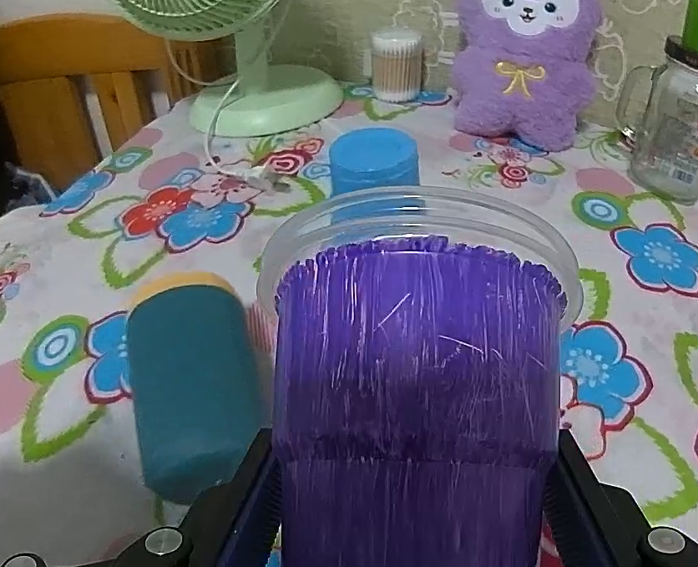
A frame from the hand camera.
what is distance of the point at (x=104, y=88) to the camera
70.9 centimetres
the depth at the point at (x=252, y=237)?
37.5 centimetres
Which is farther away in this picture, the point at (x=513, y=129) or the point at (x=132, y=520)?
the point at (x=513, y=129)
